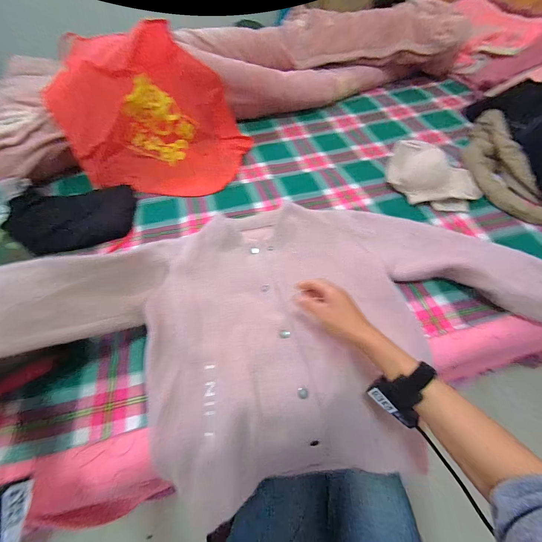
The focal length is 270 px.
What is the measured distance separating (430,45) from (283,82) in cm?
56.0

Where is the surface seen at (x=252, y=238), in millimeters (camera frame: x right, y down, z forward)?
(-41, -73, 604)

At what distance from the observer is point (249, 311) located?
514 millimetres

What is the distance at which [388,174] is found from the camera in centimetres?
72.2

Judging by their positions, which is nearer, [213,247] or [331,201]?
[213,247]

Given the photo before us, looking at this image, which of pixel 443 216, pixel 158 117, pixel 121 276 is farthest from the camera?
pixel 158 117

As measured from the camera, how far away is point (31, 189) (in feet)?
2.27

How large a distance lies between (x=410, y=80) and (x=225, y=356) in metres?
1.27

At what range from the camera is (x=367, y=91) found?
3.397 feet

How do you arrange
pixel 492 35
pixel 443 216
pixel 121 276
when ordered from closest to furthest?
pixel 121 276, pixel 443 216, pixel 492 35

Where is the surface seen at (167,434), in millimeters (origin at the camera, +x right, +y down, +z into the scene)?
(-157, 250, 406)

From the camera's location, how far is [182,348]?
1.504ft

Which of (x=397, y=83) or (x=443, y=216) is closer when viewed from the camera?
(x=443, y=216)

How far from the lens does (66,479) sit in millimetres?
393

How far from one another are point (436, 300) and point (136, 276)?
58.5 centimetres

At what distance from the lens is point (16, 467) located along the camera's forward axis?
1.309 feet

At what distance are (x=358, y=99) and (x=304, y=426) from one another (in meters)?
1.11

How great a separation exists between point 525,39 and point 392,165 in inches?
37.27

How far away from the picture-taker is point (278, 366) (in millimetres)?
447

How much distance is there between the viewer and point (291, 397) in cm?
43.1

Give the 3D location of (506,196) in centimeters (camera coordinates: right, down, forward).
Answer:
(59.0, -18.7, 66.9)

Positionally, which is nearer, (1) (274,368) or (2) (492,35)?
(1) (274,368)

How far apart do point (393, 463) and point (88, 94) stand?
1.07 meters
